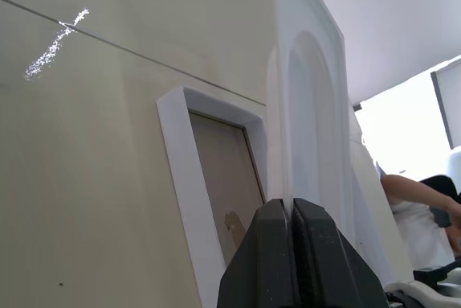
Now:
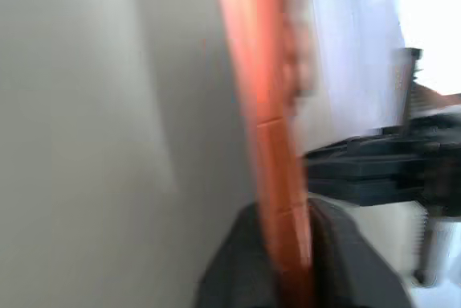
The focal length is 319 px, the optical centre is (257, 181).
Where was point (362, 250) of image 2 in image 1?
on the gripper
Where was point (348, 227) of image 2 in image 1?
on the gripper
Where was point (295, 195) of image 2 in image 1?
moved
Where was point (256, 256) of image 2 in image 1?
on the gripper
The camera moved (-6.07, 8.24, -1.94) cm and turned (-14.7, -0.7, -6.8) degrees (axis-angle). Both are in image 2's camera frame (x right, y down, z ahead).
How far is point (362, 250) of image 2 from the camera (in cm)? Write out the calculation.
In image 1: it moves with the camera, so can't triangulate
Estimated depth ≈ 6.4 cm
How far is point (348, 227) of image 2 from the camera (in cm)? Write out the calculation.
In image 1: it moves with the camera, so can't triangulate
Estimated depth ≈ 7.1 cm
